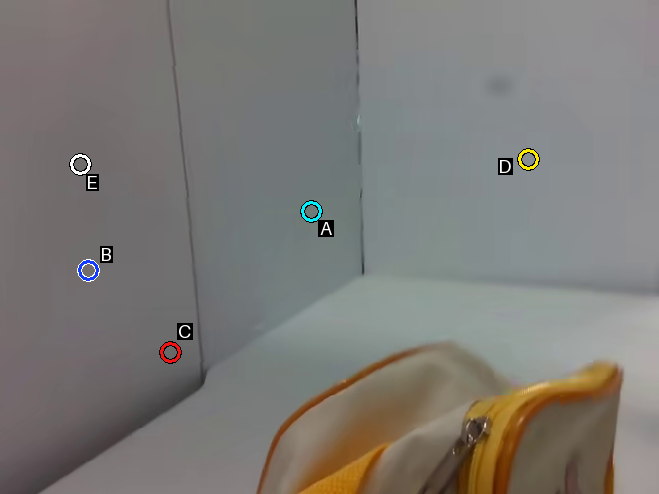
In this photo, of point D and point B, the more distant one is point D.
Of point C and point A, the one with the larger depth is point A.
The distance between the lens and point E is 19 inches.
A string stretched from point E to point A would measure 15 inches.
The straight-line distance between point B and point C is 5 inches.
